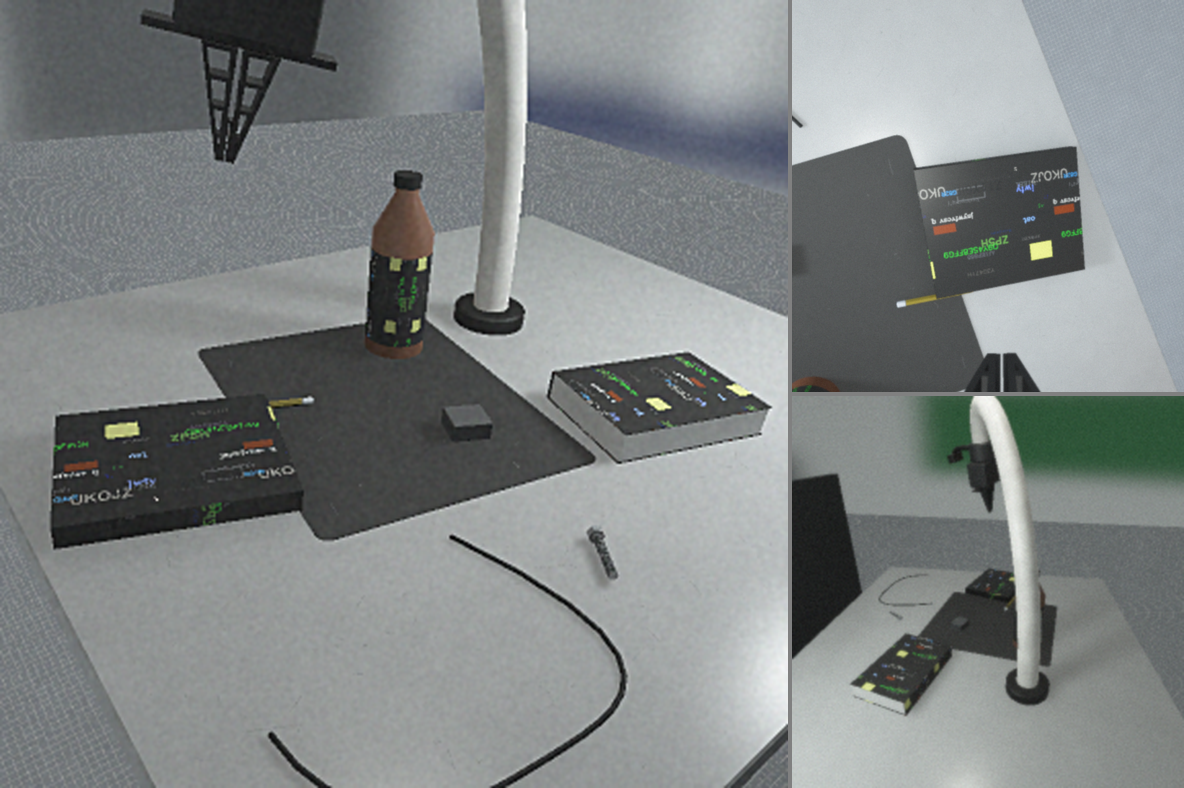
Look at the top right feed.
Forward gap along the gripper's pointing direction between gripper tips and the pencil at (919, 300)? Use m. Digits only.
0.255
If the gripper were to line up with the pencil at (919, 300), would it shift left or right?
left
